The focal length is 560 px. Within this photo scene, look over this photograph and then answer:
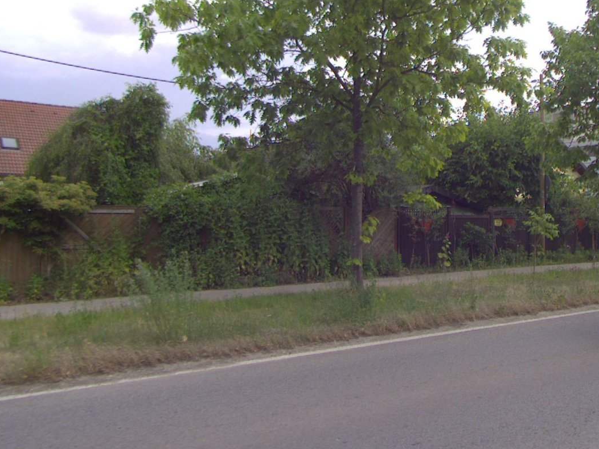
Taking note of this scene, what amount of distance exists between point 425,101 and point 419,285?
132 inches

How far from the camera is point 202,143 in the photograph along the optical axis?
60.0 feet

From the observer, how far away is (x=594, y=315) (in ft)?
24.8

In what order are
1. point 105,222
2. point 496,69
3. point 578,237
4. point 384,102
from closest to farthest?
1. point 496,69
2. point 384,102
3. point 105,222
4. point 578,237

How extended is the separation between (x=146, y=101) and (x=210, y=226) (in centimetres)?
426

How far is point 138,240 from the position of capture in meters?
13.6

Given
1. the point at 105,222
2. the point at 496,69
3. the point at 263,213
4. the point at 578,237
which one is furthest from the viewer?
the point at 578,237

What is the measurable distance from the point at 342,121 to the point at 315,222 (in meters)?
4.24

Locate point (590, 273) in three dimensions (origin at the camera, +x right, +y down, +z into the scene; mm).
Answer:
(6247, 1015, 11520)

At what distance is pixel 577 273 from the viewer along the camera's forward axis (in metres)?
11.2

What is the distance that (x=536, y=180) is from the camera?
19.2m

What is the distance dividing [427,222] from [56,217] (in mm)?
10182

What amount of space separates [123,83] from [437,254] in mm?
10434

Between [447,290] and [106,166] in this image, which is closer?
[447,290]

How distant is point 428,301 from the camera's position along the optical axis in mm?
7713

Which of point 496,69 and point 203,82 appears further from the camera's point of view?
point 203,82

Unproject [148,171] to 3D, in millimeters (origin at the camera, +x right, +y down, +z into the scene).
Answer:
(-4162, -1452, 16106)

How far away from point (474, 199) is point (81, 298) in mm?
14020

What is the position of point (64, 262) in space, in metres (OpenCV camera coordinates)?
(-5.08, 0.77, 12.85)

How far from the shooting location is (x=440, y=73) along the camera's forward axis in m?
8.30

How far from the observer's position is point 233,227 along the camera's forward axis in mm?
14481

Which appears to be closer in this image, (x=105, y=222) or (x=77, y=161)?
(x=105, y=222)

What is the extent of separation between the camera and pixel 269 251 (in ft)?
48.1
